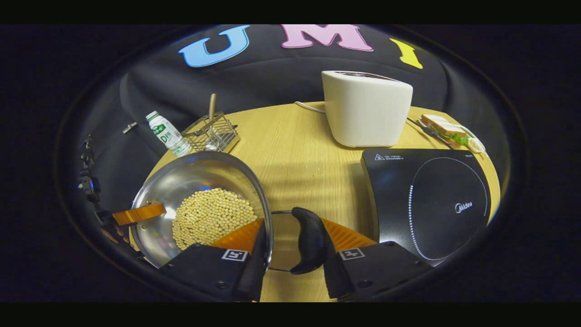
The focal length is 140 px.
The white toaster seen at [365, 109] — depth? No need to be exact.

164mm

The spot at [392, 212] — depth? No need to be exact.

122mm

The spot at [331, 231] — depth? No need to be exact.

107mm

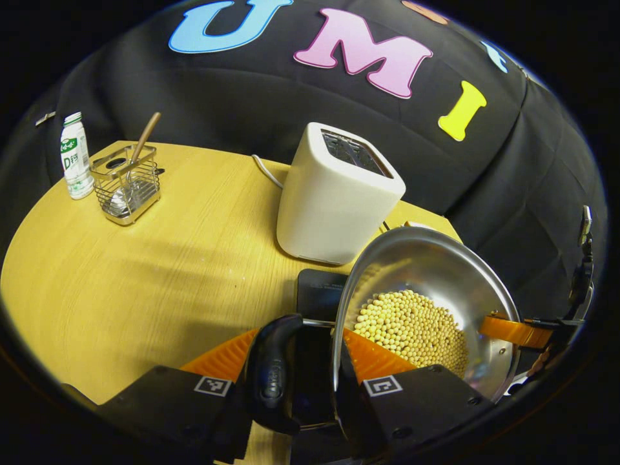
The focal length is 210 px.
The pot seen at [434, 283] — depth? No need to be exact.

220mm

The table seen at [143, 283] — depth? No need to be exact.

187mm

The cooktop seen at [319, 294] — depth? No need to be exact.

197mm

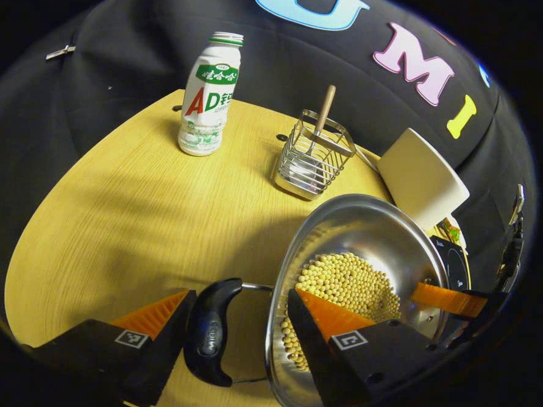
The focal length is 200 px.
The wooden table seen at [128, 214] — depth? No need to be exact.

163mm

The pot seen at [360, 226] — depth? No need to be exact.

235mm

The spot at [111, 131] — depth? No need to be exact.

443mm

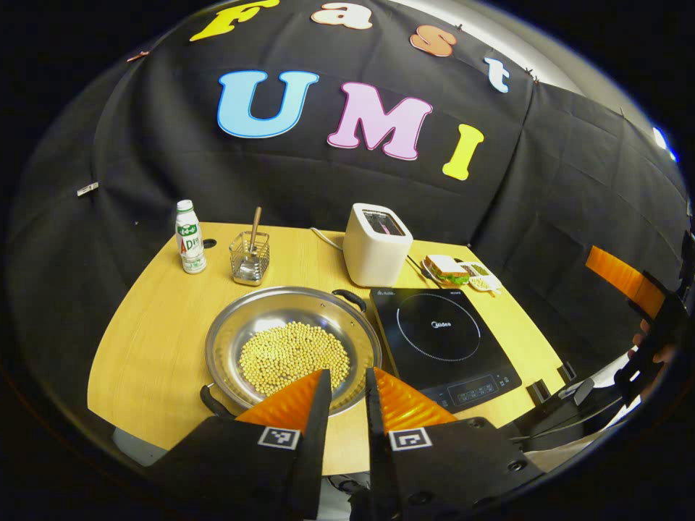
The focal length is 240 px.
The small bottle seen at [190, 237] — depth? No need to be exact.

450mm

The white toaster seen at [376, 246] — depth? No need to be exact.

508mm

The steel pot seen at [292, 311] — depth? No need to be exact.

433mm

